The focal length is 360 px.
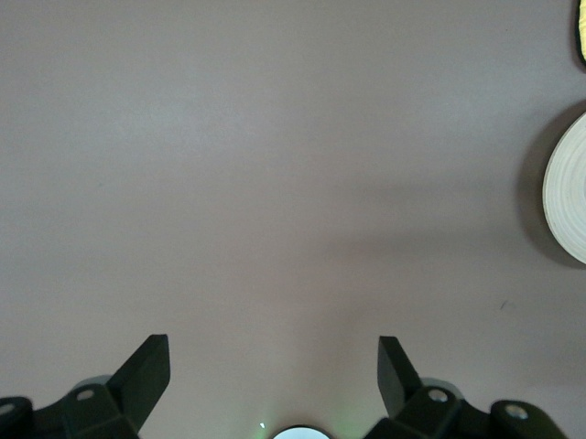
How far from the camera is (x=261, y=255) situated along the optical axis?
63.6 cm

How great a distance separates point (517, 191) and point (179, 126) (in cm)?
58.9

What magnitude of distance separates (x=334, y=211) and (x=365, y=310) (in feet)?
0.644

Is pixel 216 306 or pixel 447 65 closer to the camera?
pixel 447 65

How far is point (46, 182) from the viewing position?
611 mm

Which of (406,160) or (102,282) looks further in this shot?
(102,282)

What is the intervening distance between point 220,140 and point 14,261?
0.441 meters

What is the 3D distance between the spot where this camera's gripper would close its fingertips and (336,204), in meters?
0.469

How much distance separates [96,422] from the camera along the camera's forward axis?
0.093 metres

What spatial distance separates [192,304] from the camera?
2.153ft

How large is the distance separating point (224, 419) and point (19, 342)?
0.421 m

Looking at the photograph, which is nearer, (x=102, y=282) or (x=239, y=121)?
(x=239, y=121)

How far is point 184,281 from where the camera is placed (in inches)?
25.47

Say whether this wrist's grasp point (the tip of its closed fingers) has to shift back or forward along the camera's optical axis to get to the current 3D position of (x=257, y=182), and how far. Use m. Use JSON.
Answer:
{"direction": "forward", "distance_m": 0.444}

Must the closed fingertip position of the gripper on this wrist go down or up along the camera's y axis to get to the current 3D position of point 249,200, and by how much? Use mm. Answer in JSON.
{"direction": "up", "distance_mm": 102}

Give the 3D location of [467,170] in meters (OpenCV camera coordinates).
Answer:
(0.293, -0.091, 0.604)

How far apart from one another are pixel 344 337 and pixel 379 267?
15.0cm

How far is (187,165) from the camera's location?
0.603m

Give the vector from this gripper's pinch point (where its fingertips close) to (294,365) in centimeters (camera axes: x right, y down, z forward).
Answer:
(0.7, 21.1, 51.7)

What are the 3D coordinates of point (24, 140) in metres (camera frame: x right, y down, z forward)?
(-0.460, -0.141, 0.596)

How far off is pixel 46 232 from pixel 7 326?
0.680ft

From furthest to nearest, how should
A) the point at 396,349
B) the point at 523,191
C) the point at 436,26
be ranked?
the point at 523,191
the point at 436,26
the point at 396,349

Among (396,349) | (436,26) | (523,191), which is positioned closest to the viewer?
(396,349)

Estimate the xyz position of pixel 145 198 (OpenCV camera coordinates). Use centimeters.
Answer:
(-26.2, -4.4, 61.5)

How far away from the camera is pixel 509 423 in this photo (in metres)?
0.093

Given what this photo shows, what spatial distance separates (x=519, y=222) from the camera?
2.044 feet

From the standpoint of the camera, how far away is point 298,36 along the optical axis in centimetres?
56.0
